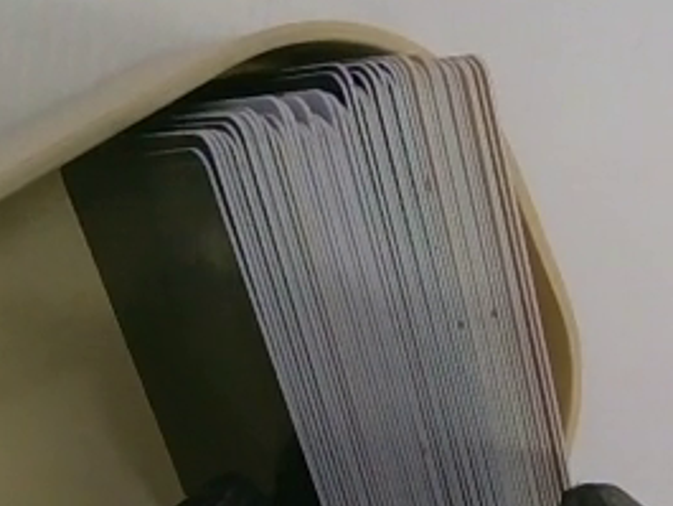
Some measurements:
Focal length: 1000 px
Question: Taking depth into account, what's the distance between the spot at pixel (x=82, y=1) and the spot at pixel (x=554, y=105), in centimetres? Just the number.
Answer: 10.4

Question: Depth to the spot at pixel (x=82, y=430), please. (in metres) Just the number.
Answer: 0.176

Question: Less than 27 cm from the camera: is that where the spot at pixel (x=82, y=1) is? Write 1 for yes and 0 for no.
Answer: 1

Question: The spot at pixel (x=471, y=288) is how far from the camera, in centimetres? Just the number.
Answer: 14.2

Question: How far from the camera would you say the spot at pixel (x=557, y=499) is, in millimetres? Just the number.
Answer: 154

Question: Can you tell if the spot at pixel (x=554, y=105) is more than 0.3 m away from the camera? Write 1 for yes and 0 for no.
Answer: 0

